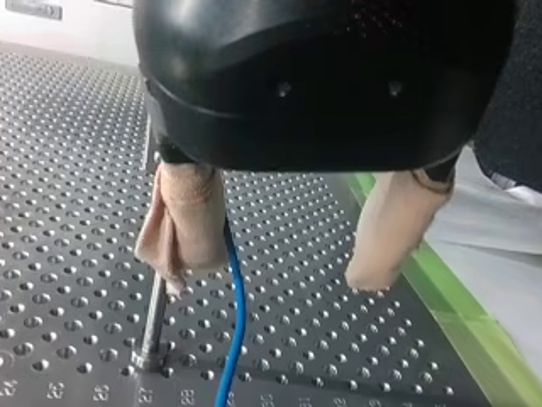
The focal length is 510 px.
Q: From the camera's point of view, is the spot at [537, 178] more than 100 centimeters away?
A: no
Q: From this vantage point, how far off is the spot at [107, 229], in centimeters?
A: 36.3 centimeters
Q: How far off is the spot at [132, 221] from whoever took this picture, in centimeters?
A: 38.3 centimeters
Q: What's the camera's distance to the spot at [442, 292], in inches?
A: 15.6 inches
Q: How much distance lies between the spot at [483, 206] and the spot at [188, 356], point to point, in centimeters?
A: 50.5 centimeters
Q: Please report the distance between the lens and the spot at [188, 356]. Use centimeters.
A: 27.1 centimeters
